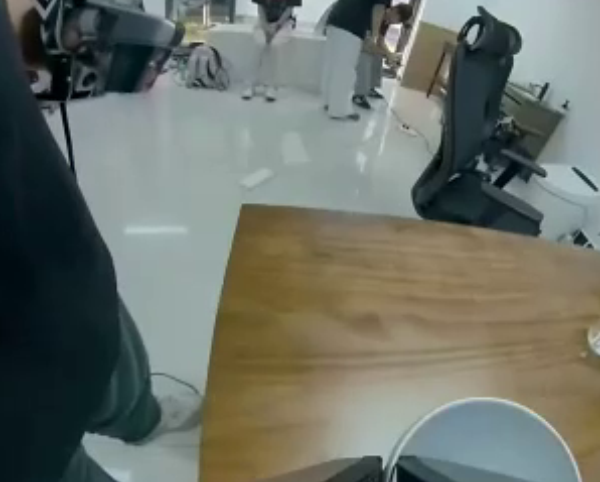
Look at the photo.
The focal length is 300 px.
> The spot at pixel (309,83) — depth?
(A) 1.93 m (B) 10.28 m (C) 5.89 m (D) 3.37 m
(D)
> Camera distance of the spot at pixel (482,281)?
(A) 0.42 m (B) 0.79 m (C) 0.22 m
(A)
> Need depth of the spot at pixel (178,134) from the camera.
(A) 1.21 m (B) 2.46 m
(B)
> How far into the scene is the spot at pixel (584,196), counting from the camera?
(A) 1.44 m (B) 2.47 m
(A)
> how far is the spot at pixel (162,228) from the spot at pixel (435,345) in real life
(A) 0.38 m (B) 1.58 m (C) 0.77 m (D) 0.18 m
(B)
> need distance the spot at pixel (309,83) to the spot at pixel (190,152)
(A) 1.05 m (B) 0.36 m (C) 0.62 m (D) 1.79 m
(D)
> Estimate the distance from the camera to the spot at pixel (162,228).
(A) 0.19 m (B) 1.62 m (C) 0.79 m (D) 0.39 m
(B)
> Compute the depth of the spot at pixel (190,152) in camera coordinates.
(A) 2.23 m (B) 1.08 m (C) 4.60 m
(A)
